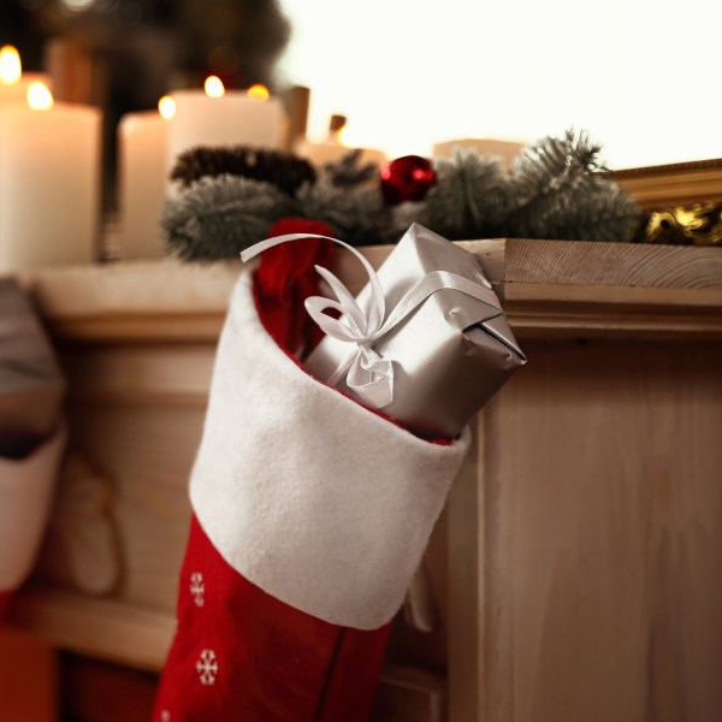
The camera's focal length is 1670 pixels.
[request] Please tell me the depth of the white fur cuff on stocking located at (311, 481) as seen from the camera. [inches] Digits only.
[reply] 40.5
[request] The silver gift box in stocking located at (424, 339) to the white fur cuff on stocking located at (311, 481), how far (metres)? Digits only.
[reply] 0.113
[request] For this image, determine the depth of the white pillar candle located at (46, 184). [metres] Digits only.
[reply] 1.456
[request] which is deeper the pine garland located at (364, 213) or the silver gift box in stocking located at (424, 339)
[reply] pine garland
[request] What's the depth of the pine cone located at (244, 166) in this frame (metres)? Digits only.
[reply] 1.209
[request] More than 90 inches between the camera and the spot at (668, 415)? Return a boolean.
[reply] false
